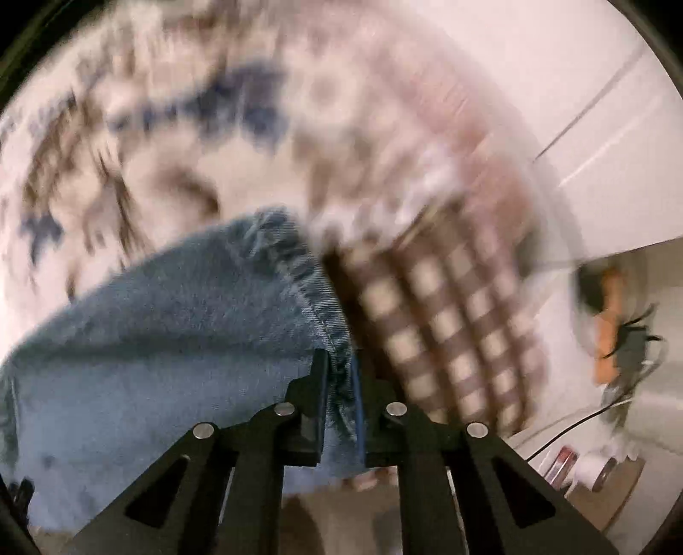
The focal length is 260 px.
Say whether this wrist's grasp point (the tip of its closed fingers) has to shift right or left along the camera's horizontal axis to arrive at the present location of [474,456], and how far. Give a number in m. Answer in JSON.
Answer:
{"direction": "right", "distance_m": 0.032}

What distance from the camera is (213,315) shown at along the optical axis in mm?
92

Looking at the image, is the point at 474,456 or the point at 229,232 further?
the point at 229,232

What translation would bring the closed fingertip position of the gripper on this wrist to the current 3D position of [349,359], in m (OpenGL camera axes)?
(0.002, 0.010, 0.033)

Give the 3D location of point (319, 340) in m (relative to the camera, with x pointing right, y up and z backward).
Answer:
(-0.008, -0.020, -0.097)

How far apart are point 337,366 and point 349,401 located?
0.015m

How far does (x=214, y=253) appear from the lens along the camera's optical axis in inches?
3.49

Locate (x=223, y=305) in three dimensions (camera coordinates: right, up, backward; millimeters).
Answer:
(-44, -6, -92)

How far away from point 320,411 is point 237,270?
5.6 centimetres

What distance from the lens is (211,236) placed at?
88 millimetres

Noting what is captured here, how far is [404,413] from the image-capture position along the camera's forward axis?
0.066 m

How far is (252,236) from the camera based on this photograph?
88 mm

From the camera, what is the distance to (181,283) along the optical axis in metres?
0.088

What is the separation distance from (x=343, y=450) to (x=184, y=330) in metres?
0.084

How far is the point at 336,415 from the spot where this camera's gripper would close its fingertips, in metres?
0.036

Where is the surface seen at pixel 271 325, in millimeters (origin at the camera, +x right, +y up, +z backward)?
(-26, -14, -95)

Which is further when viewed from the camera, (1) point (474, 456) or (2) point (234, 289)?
(2) point (234, 289)

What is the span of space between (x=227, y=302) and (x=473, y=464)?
0.310ft

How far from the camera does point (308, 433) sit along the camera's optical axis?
0.064 meters

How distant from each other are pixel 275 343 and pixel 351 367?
30 millimetres

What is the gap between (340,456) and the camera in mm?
98

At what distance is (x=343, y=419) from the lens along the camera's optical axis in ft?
0.314

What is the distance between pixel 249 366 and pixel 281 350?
16mm

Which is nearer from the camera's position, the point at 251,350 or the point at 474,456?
the point at 474,456
